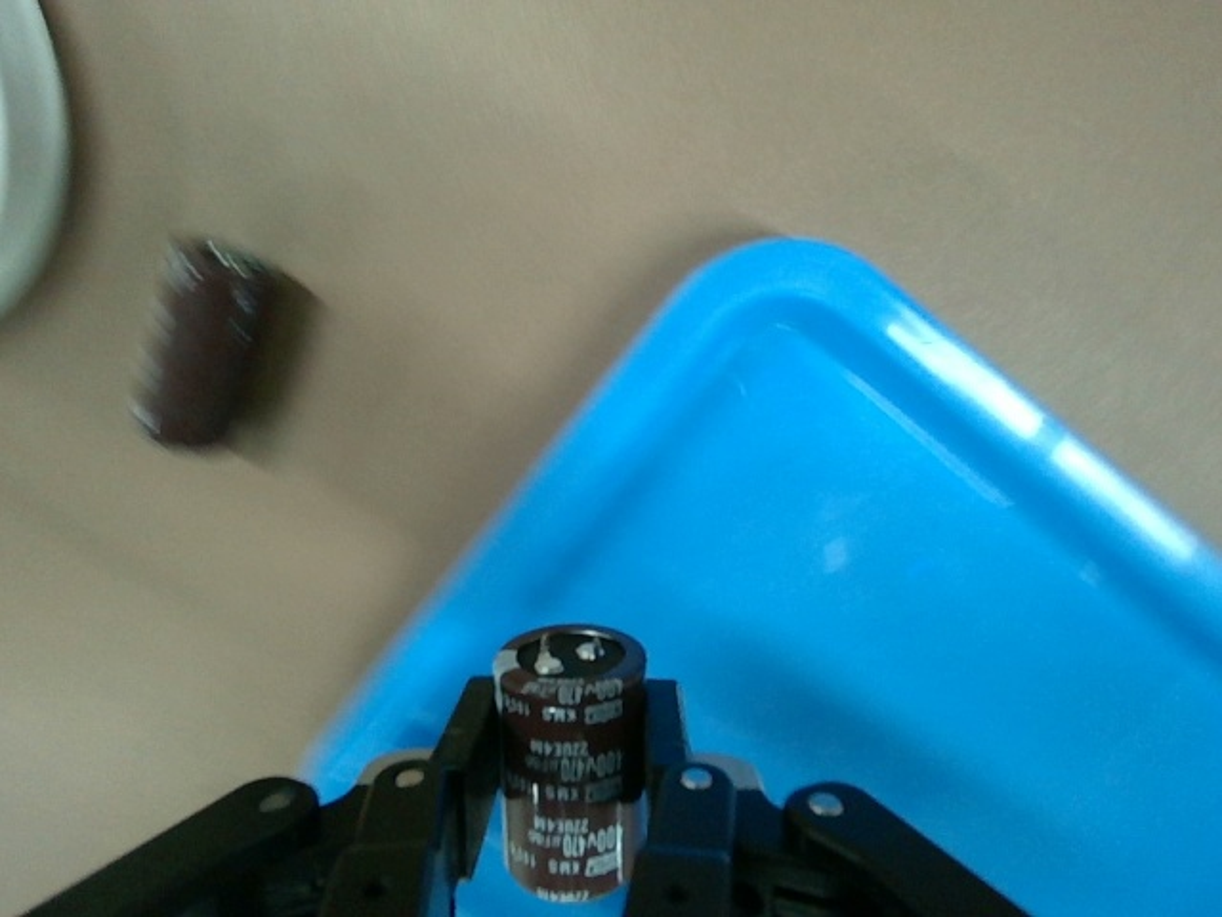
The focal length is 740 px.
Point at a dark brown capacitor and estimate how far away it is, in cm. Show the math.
Position in the image: (218, 291)
Endpoints: (178, 443), (228, 249)
Apparent size = √((228 − 178)² + (443 − 249)²) = 200 px
Physical size ≈ 6.1 cm
Depth = focal length × physical size ÷ apparent size = 740 × 6.1 ÷ 200 = 22.6 cm
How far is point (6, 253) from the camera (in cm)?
23.3
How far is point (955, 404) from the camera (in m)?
0.19
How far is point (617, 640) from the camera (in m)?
0.15
